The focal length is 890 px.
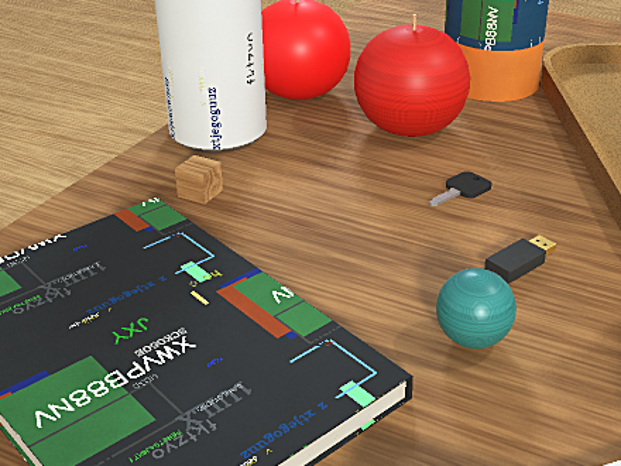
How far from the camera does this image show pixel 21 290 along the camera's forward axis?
1.453ft

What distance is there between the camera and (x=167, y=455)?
35.0cm

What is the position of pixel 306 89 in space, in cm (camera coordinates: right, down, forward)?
(-0.2, -10.2, 63.3)

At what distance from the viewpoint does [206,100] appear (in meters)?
0.566

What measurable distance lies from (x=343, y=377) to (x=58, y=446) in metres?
0.117

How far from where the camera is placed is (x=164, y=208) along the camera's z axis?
505 millimetres

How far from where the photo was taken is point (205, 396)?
377 millimetres

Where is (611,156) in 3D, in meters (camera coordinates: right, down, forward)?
(0.199, -0.051, 0.572)

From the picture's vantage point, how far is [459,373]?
404mm

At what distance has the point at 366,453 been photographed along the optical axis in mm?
365

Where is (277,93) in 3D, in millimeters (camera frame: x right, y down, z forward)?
(-24, -101, 645)

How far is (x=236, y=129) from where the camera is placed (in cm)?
58.1

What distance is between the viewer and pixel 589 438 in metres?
0.368
